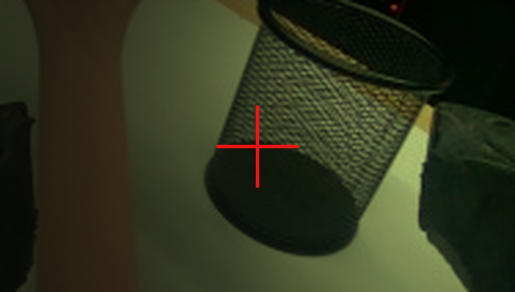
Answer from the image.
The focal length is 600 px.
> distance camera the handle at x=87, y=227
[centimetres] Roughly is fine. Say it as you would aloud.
fourteen centimetres
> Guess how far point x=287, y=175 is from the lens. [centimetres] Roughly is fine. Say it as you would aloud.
twenty-seven centimetres
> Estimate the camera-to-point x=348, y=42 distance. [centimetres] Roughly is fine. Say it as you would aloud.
thirty-one centimetres
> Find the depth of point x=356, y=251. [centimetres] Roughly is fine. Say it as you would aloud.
thirty-one centimetres
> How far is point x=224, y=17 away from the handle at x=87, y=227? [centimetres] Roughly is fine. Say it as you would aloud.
forty centimetres
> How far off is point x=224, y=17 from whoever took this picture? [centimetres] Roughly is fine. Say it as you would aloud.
fifty-one centimetres
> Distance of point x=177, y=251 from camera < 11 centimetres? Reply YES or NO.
NO
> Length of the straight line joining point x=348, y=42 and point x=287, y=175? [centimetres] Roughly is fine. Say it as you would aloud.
eight centimetres
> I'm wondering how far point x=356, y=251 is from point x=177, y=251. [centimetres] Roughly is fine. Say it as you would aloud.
ten centimetres
